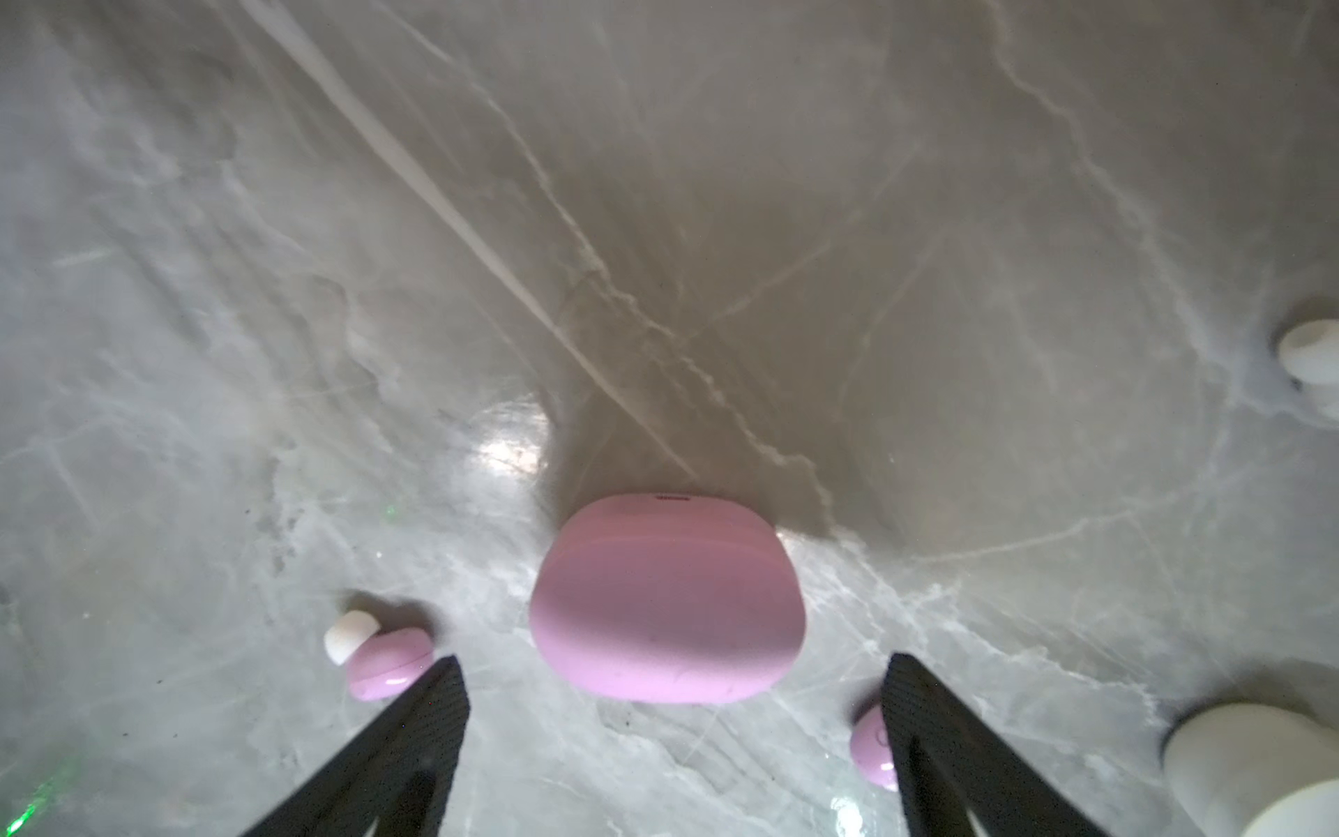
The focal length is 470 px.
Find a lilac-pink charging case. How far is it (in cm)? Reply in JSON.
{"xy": [667, 605], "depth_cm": 9.9}
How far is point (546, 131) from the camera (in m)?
0.094
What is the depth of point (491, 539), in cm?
12.2
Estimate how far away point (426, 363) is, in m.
0.108
